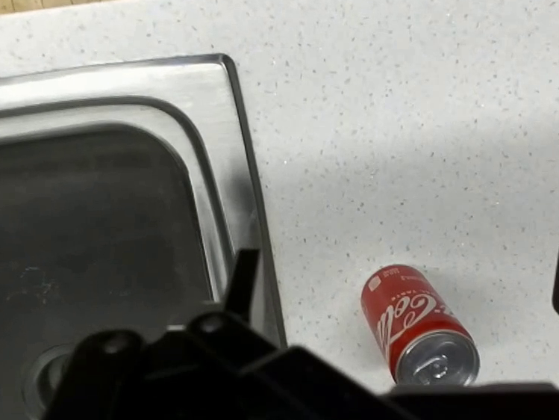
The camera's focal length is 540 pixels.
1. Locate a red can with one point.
(x=414, y=315)
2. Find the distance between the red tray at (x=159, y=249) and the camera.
Can't see any red tray.
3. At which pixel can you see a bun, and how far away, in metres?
Not visible.
